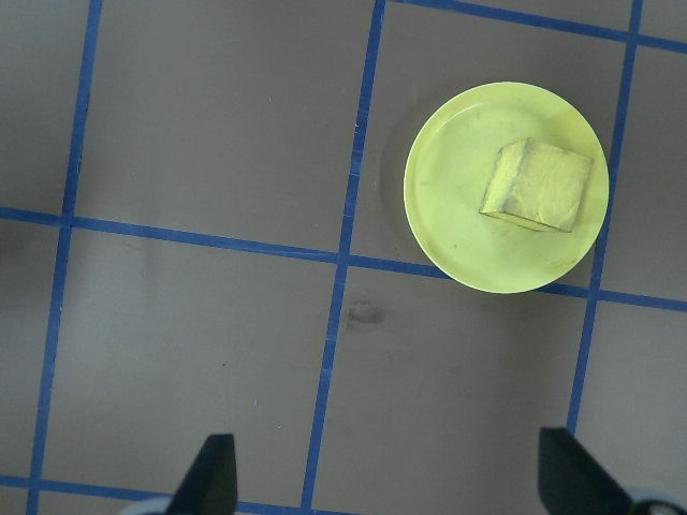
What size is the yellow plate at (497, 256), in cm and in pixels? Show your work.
Real size ≈ 18.6 cm
Edge pixels: (506, 83), (506, 292)
Apparent size = 292 − 83 = 209 px
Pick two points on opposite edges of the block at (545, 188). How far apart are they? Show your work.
Real size ≈ 7.5 cm
Edge pixels: (494, 171), (581, 200)
Apparent size = √((581 − 494)² + (200 − 171)²) = 92 px
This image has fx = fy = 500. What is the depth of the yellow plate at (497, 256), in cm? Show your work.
Depth = focal length × real size / apparent size = 500 × 18.6 / 209 = 44.5 cm
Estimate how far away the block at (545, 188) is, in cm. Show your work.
Depth = focal length × real size / apparent size = 500 × 7.5 / 92 = 40.8 cm
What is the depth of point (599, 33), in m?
0.457
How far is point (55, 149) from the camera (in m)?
0.431
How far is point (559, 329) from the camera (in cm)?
46.7
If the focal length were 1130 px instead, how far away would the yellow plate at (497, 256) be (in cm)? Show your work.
Depth = focal length × real size / apparent size = 1130 × 18.6 / 209 = 100.6 cm
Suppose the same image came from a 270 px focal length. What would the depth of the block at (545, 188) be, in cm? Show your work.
Depth = focal length × real size / apparent size = 270 × 7.5 / 92 = 22.0 cm
